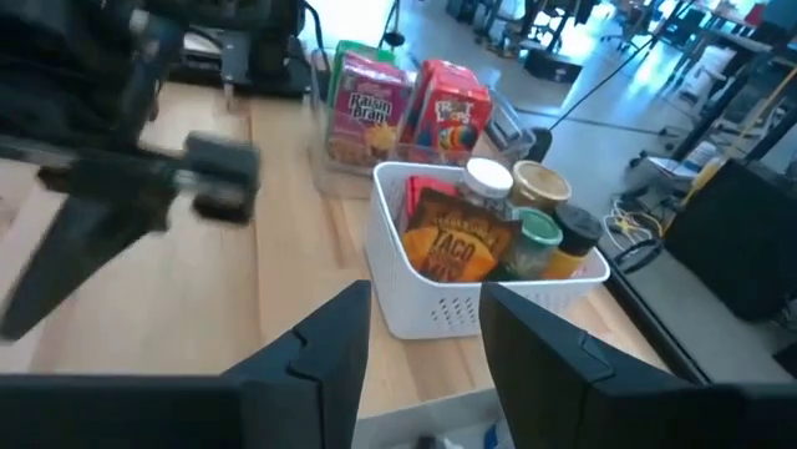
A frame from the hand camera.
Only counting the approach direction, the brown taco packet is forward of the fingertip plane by 0.197m.
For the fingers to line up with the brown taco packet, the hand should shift 0.038m right.
